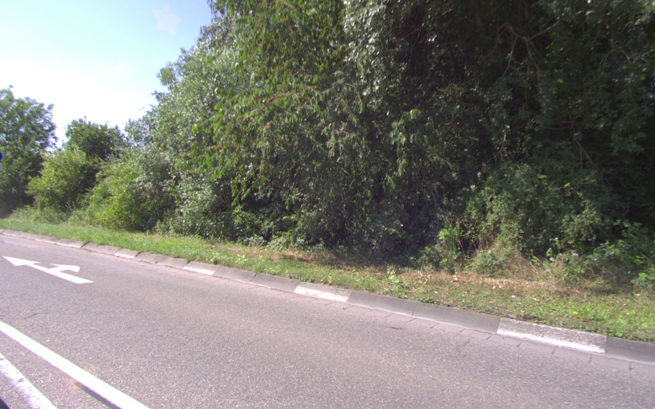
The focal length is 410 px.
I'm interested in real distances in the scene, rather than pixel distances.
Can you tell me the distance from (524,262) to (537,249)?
429 mm

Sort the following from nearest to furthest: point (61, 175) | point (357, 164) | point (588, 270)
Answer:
point (588, 270), point (357, 164), point (61, 175)

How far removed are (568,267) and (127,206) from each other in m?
14.6

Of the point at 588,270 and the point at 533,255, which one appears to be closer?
the point at 588,270

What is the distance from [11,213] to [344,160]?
30164 mm

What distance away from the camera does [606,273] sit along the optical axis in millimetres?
7442

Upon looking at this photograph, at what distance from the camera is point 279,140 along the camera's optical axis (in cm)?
872

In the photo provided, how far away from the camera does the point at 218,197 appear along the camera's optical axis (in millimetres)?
12787

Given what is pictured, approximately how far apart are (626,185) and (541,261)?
4368 millimetres

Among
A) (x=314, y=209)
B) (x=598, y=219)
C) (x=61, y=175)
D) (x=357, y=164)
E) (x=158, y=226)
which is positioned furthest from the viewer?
(x=61, y=175)

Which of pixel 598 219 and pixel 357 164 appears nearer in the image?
pixel 598 219

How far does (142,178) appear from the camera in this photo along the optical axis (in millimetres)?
15654

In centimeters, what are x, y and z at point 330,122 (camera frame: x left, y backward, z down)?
(-7, -924, -181)

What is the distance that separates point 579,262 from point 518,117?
4.00 metres

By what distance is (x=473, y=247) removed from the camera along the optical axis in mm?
9684

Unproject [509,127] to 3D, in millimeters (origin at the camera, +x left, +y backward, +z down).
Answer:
(-4193, -9632, -1744)

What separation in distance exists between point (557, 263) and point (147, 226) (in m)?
13.3

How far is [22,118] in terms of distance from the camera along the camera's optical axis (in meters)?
30.8

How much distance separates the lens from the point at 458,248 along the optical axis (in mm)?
8368

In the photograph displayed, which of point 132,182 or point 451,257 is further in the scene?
point 132,182

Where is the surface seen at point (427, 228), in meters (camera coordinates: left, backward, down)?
(-2.68, -11.19, 0.60)

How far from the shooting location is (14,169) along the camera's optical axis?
2761 centimetres

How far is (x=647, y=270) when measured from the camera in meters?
7.31
